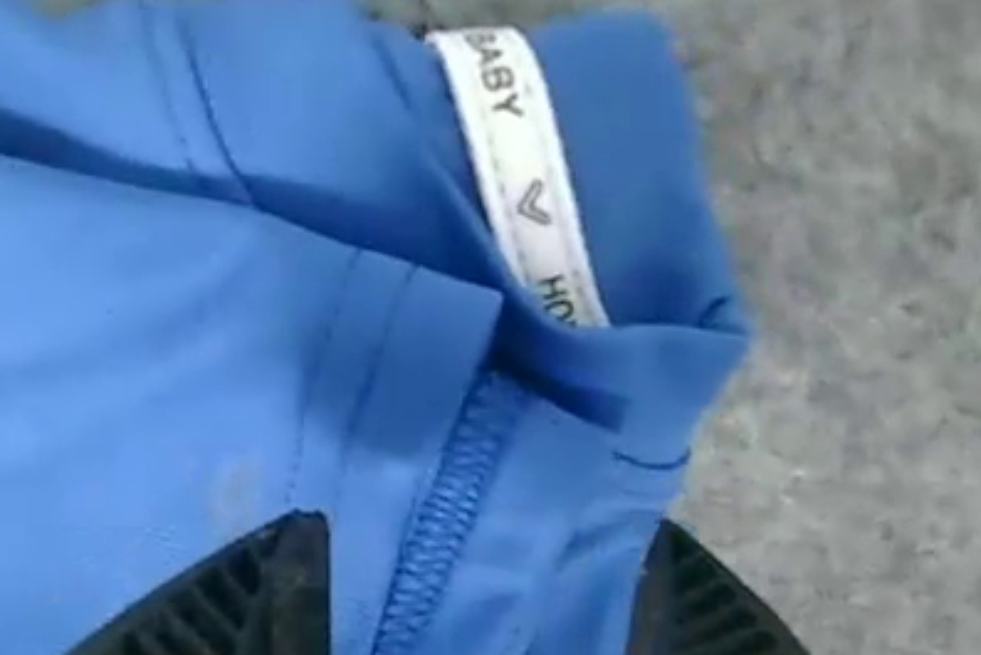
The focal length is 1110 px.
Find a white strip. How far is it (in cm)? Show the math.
Position in the image: (490, 63)
Edges: (477, 31), (573, 322)
Span in pixels = sqrt((573 - 477)**2 + (322 - 31)**2) = 306 px
Real span ~ 3.7 cm
Distance from the camera = focal length * real span / span in pixels = 1110 * 3.7 / 306 = 13.4 cm
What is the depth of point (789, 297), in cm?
15.7
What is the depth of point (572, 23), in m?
0.137
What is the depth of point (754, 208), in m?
0.153
